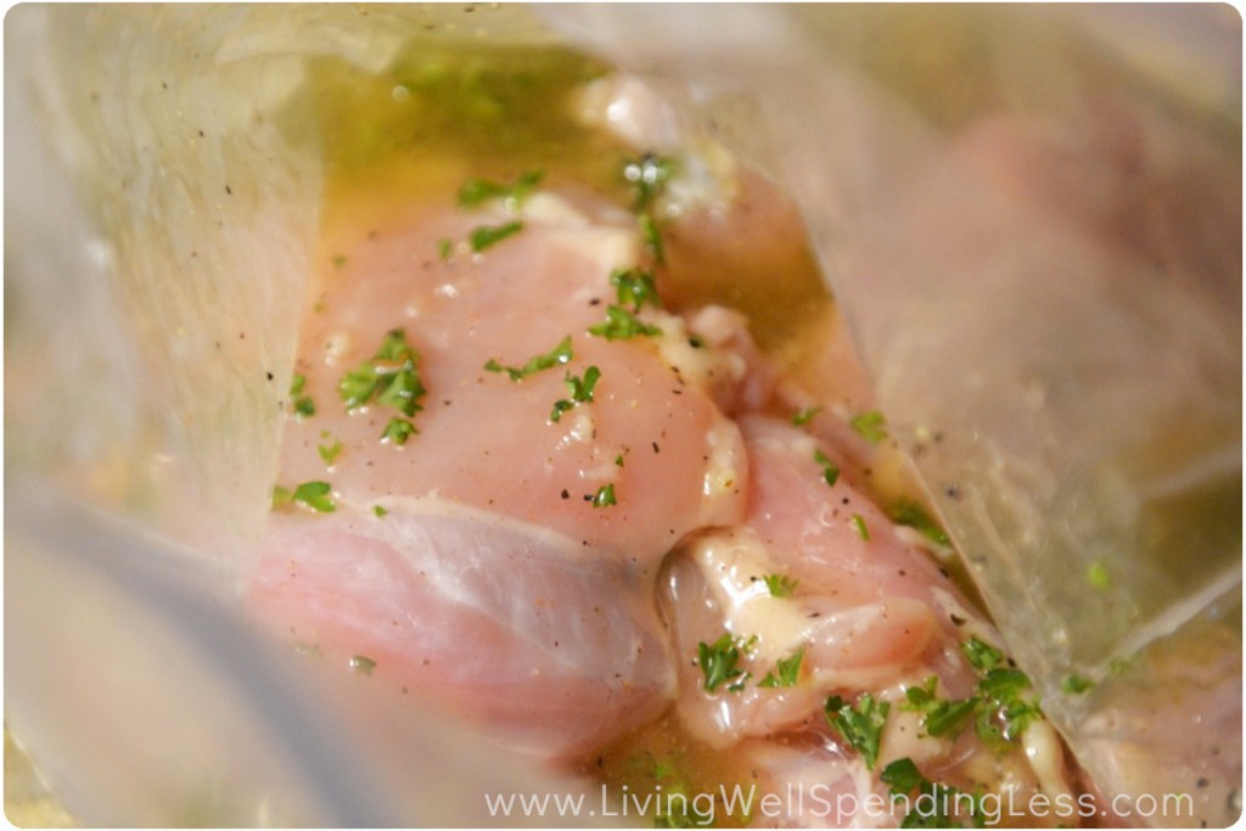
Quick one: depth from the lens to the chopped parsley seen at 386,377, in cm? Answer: approximately 31.0 centimetres
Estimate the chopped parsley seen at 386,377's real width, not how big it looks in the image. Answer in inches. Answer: approximately 0.5 inches
